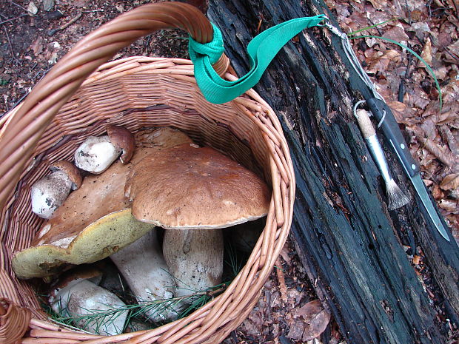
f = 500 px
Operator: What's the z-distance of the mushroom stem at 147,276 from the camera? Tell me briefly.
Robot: 60.7 cm or so.
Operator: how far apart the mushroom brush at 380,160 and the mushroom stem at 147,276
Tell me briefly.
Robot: Straight line: 31.2 cm.
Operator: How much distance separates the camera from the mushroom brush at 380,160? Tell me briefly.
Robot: Looks like 59.5 cm.
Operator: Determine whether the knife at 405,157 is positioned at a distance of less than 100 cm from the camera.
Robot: Yes.
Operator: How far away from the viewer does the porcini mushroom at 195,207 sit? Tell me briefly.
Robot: Roughly 47.5 cm from the viewpoint.
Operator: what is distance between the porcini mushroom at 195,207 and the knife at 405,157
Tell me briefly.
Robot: ~27.8 cm
